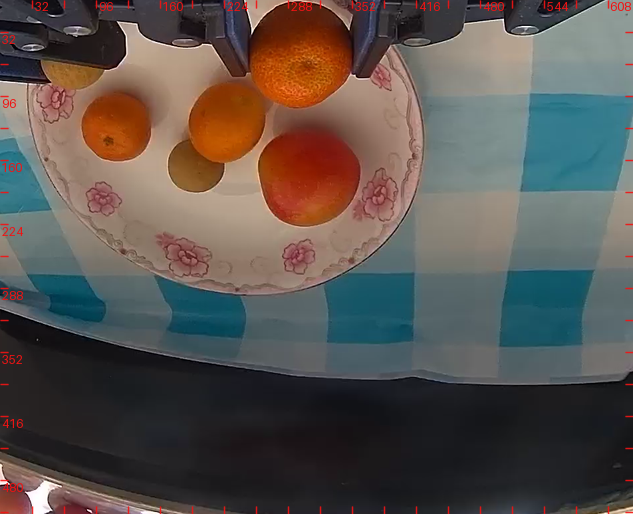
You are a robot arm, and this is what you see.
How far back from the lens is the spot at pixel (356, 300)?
Around 12.3 inches.
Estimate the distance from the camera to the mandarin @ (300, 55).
It's roughly 5.1 inches from the lens.
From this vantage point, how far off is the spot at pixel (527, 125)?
Looks like 8.5 inches.
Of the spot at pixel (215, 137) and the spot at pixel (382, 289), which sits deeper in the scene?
The spot at pixel (382, 289).
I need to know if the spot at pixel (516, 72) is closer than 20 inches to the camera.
Yep.
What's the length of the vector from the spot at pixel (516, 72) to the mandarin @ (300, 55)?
Around 4.7 inches, point to point.
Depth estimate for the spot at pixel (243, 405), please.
It's roughly 11.7 inches from the lens.
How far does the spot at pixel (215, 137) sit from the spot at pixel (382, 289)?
Estimated: 5.9 inches.
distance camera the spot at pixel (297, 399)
11.8 inches or so.
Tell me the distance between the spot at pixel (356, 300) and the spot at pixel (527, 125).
About 5.9 inches.
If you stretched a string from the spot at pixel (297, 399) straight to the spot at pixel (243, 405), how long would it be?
Approximately 1.3 inches.
